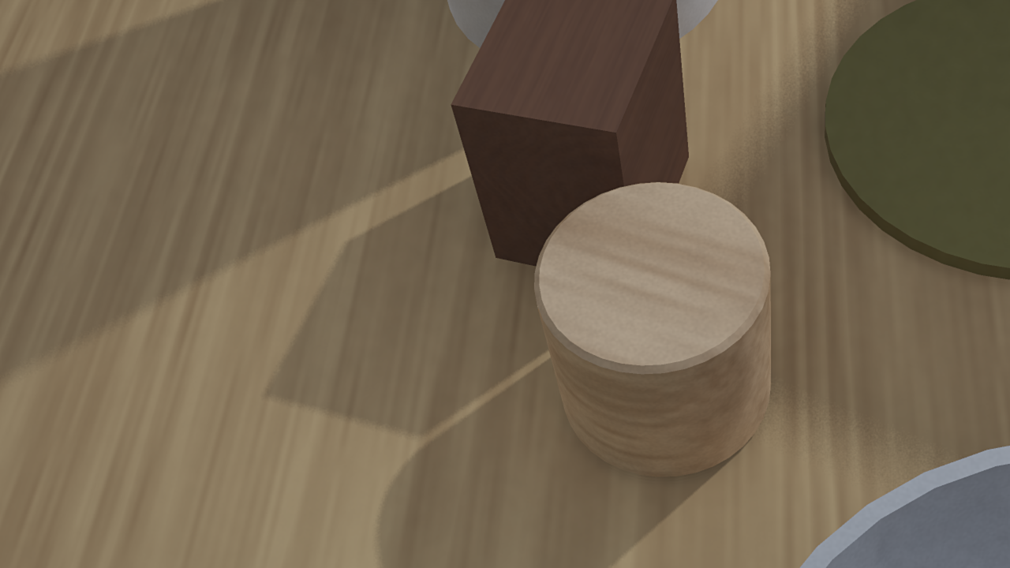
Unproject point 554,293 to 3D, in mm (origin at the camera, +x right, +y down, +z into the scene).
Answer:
(9, 2, 232)

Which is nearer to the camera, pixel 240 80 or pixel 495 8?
pixel 495 8

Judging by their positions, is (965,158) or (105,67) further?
(105,67)

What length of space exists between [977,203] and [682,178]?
0.211 feet

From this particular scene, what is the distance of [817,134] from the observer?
0.30 meters

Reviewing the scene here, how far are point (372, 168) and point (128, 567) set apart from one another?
0.362 feet

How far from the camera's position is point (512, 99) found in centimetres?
24.8

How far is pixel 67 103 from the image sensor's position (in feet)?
1.14

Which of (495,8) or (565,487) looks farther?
(495,8)

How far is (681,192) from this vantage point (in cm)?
24.0

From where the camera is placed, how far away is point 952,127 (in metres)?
0.28

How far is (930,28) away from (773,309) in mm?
86

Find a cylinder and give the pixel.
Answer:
(658, 326)

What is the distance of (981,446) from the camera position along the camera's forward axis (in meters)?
0.24

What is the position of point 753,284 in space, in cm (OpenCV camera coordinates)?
(4.4, 0.0, 22.5)

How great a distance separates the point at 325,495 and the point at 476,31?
129 mm

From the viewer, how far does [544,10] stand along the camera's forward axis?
0.26 meters

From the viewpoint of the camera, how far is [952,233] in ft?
0.88
